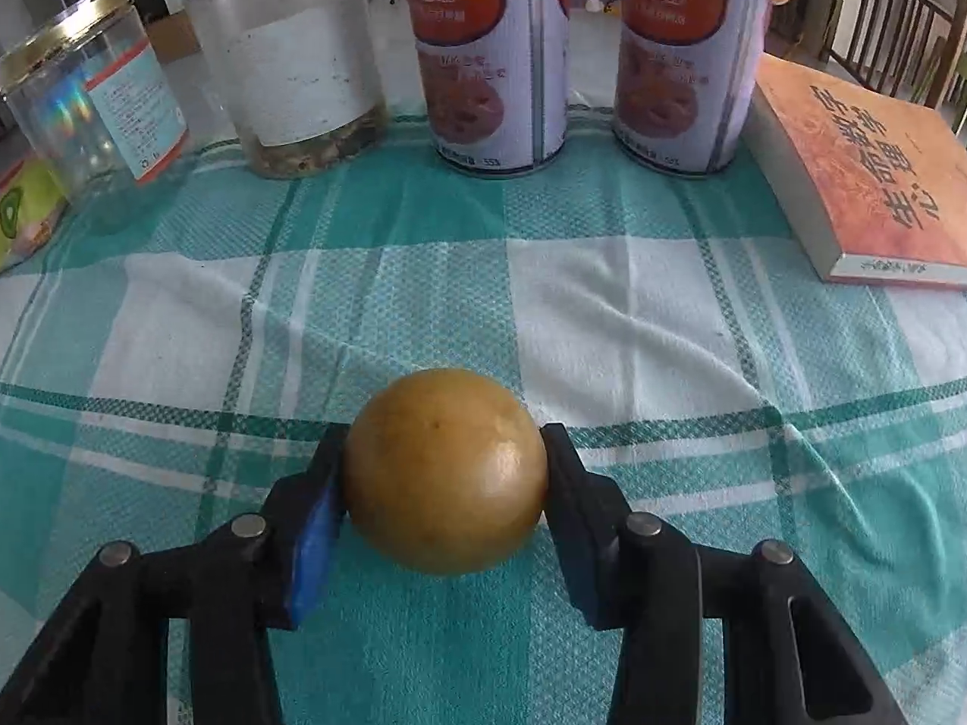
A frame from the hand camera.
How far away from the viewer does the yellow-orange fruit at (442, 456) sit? The yellow-orange fruit at (442, 456) sits 8.9 cm from the camera.
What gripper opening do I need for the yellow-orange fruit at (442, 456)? The span of the yellow-orange fruit at (442, 456) from edge to edge is 4.4 cm.
